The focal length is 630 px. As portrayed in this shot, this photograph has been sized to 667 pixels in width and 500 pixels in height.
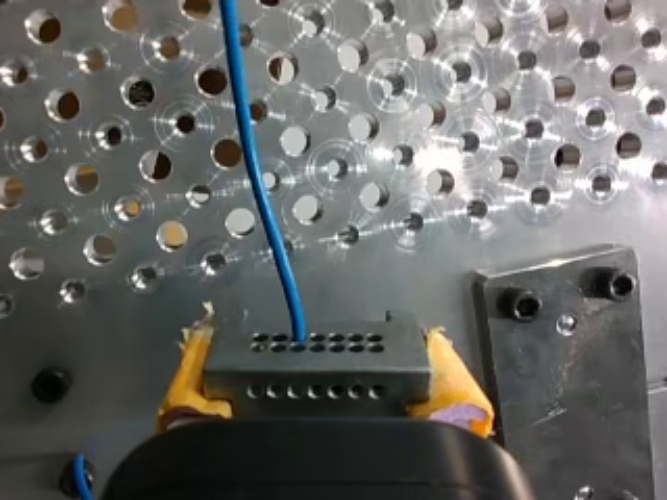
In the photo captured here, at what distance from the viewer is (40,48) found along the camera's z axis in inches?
6.48

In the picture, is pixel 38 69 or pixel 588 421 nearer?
pixel 38 69

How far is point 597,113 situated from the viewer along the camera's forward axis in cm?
19.5

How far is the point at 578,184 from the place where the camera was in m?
0.20

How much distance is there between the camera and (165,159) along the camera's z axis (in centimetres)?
17.5

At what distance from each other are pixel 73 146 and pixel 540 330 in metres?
0.15

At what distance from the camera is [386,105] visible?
18.3 cm

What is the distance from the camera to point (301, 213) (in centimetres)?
18.4

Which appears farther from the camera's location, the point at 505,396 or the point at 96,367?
the point at 505,396

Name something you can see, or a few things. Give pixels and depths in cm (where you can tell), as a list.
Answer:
- connector [317,361]
- tabletop [19,157]: 16.8 cm
- cable [261,194]

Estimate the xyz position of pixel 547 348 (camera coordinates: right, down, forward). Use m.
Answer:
(0.067, 0.031, 0.199)

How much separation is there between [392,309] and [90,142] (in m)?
0.10

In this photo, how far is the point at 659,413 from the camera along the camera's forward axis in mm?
215

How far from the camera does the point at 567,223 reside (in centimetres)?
19.9

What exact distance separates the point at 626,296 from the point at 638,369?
0.03 meters

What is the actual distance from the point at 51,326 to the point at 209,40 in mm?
92

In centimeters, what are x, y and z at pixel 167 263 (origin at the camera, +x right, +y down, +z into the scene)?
(-4.8, 0.4, 17.9)
